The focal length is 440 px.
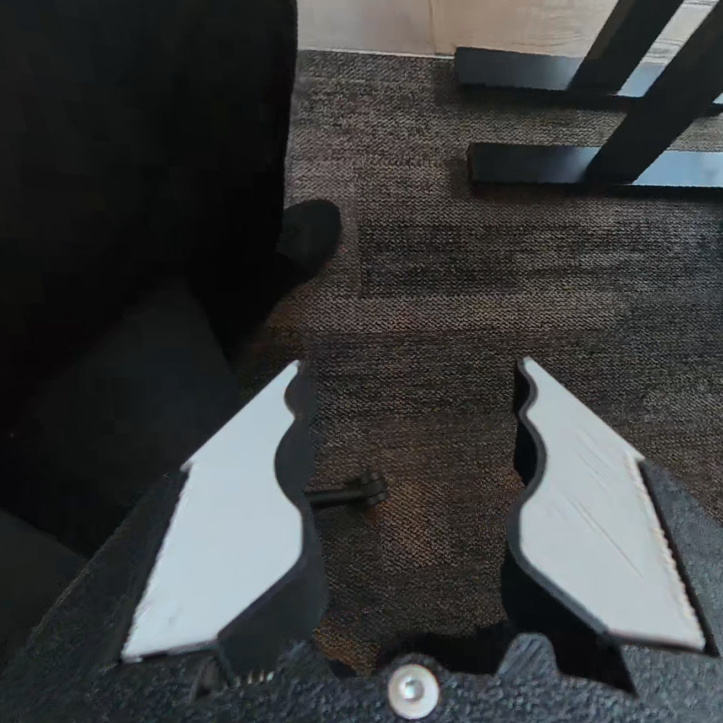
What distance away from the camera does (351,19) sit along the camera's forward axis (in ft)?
2.953

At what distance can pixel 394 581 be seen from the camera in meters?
0.665

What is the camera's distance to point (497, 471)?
2.324 ft

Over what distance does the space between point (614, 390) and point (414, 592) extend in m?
0.493

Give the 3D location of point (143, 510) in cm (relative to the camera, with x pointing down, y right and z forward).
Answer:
(2.7, -3.9, 8.4)

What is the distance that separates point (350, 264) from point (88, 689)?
2.495 ft

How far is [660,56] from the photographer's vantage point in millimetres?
915

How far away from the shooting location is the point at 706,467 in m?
0.713

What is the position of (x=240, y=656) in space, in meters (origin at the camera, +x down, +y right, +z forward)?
(0.042, -0.017, 0.062)

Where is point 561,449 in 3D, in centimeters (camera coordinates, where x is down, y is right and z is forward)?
(1.9, 4.4, 9.0)

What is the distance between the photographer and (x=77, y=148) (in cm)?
18.5

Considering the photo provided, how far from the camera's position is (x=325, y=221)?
2.578 feet

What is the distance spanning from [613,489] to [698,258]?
978 mm

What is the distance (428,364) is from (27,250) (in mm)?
620

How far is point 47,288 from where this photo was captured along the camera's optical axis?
18.1 centimetres

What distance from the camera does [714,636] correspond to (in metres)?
0.052
